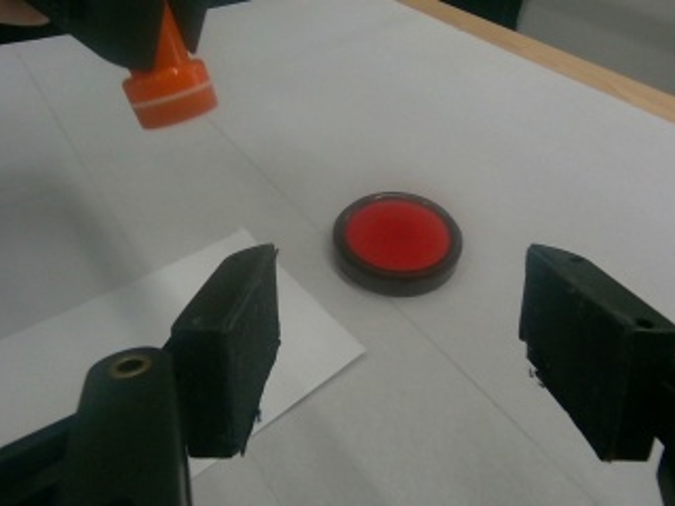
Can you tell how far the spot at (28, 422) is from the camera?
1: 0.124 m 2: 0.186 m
2
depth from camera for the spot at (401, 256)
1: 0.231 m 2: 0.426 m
1
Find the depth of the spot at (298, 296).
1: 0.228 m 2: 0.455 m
1
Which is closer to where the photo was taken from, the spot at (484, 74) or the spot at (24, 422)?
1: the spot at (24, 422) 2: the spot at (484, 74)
1
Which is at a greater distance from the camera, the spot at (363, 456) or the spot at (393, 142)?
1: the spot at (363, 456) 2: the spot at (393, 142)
2
